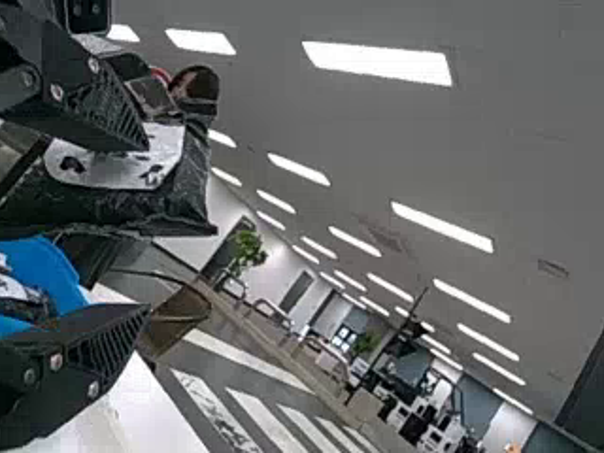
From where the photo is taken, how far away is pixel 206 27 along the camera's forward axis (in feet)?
13.601

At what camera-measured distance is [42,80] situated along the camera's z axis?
0.133 metres

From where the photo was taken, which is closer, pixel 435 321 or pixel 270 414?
pixel 270 414

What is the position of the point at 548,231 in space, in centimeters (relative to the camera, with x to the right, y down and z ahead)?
(206.6, 3.9, 350.9)

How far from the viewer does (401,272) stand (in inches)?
280.73

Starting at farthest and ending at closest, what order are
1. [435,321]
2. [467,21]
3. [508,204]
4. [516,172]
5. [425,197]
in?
[435,321] → [425,197] → [508,204] → [516,172] → [467,21]

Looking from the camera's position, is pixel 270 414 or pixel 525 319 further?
pixel 525 319

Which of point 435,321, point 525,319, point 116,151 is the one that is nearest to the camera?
point 116,151

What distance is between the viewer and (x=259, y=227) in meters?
8.446

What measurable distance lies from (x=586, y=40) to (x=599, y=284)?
260.3 centimetres

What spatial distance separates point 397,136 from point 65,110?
377.7 cm

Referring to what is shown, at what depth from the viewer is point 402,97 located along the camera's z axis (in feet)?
10.478

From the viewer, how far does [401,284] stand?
7.603 meters

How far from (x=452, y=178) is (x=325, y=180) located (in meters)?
2.274

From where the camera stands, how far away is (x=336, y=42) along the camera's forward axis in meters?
3.043

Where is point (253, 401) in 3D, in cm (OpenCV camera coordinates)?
(-46.9, 169.4, 395.5)

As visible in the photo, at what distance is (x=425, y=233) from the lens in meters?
5.215

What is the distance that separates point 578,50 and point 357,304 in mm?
7034

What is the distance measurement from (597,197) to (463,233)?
1.729m

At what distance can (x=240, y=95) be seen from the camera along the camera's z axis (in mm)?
5047

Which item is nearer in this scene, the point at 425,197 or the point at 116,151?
the point at 116,151

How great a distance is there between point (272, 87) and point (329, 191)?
1.902 metres

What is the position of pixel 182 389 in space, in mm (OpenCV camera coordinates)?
(-900, 1226, 3035)
